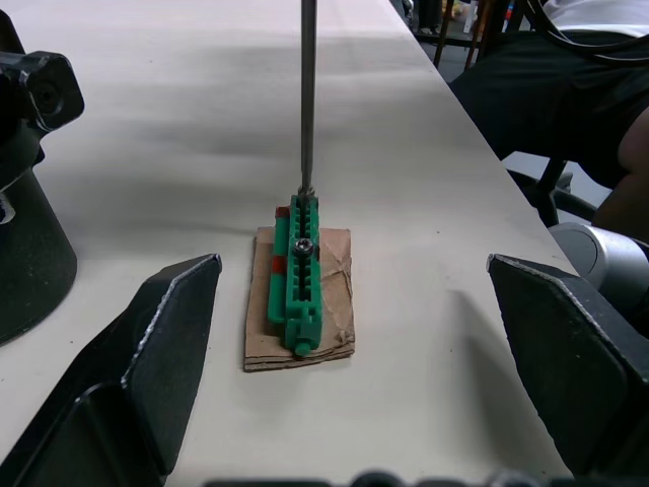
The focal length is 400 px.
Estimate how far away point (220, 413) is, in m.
0.091
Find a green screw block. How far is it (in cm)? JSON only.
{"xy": [296, 291], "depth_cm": 9.5}
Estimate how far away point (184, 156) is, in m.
0.174
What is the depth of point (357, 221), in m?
0.142
